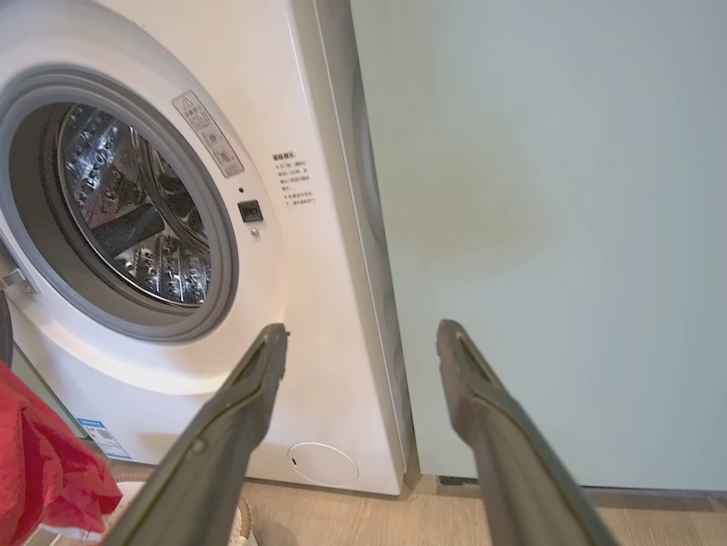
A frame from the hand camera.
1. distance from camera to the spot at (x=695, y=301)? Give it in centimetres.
32 centimetres.
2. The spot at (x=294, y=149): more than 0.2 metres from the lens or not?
Yes.
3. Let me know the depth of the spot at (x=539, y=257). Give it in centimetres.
32 centimetres.
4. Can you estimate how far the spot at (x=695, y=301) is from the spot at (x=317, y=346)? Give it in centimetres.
36 centimetres.
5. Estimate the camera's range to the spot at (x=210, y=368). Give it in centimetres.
51 centimetres.
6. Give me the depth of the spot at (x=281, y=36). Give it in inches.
11 inches.
